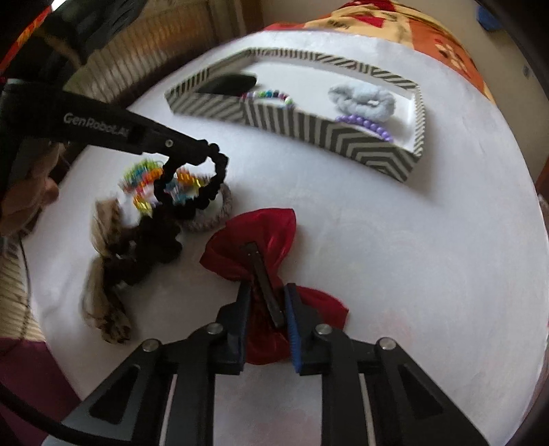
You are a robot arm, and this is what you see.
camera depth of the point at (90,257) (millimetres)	168
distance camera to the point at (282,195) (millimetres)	169
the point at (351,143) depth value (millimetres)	163
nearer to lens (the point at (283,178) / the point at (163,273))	point at (163,273)
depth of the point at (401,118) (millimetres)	209
